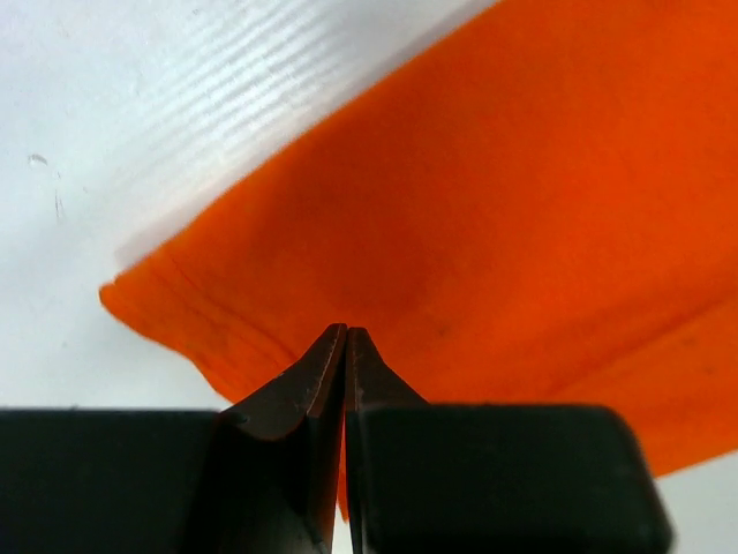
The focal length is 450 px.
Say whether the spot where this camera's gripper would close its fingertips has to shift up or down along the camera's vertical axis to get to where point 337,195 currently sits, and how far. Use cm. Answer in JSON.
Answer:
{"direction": "up", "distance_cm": 4.5}

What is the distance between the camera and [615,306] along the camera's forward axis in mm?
160

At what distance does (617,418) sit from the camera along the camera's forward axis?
35 millimetres

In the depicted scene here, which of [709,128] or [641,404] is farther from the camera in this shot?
[641,404]

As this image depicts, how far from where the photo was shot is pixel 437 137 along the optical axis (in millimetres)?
133

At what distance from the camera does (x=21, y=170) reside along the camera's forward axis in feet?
0.466

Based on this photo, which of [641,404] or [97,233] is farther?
[641,404]

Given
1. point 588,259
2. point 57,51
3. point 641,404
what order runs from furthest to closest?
1. point 641,404
2. point 588,259
3. point 57,51

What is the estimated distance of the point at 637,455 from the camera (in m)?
0.033

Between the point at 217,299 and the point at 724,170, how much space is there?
0.167 meters

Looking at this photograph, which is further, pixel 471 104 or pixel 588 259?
pixel 588 259

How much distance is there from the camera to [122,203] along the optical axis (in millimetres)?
147

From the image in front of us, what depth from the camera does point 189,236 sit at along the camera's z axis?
149 millimetres

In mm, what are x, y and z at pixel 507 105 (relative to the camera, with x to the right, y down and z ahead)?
(41, -51, 128)

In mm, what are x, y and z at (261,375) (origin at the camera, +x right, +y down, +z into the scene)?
(-40, 35, 173)

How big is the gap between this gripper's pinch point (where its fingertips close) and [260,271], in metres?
0.037

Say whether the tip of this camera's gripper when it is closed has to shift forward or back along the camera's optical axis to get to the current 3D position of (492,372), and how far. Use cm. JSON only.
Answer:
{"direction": "forward", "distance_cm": 2.5}

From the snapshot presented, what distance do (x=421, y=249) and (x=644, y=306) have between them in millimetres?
84

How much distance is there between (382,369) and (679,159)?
4.43 inches

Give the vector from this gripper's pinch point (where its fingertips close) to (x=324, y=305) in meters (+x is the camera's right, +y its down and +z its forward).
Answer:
(-0.009, -0.009, 0.012)

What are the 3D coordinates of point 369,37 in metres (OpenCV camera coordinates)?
(0.001, -0.068, 0.124)

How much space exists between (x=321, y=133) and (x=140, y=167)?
0.059 metres

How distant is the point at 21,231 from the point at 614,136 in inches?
7.63

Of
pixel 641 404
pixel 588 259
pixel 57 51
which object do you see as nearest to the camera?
pixel 57 51

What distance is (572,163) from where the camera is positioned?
0.447 ft

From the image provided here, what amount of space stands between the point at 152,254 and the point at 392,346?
91mm

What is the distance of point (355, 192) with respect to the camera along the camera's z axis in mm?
141
